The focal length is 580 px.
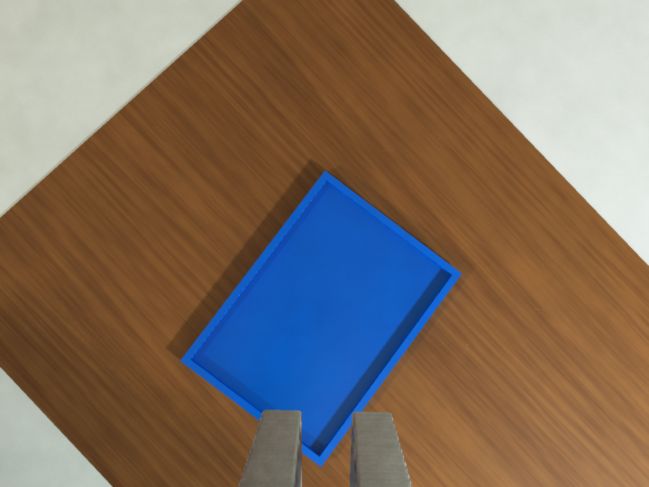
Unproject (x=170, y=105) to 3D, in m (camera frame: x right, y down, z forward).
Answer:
(-0.124, -0.111, 0.468)

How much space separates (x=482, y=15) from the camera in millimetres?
484

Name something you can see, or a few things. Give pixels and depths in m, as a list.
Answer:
- tray [322,315]: 0.460 m

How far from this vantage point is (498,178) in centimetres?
47.6

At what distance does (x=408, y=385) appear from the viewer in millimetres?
463

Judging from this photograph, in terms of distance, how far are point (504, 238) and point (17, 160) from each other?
15.61 inches

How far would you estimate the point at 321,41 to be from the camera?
47.6 cm

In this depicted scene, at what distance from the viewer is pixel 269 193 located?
467 millimetres

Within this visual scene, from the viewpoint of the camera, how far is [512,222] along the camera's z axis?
474 millimetres

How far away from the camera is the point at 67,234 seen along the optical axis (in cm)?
45.8

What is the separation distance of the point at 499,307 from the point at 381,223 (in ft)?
0.387

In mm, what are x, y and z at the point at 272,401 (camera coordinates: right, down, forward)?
(-41, 124, 455)

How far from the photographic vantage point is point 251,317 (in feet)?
1.502

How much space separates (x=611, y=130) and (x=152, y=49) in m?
0.385

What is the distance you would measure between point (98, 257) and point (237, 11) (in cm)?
22.9
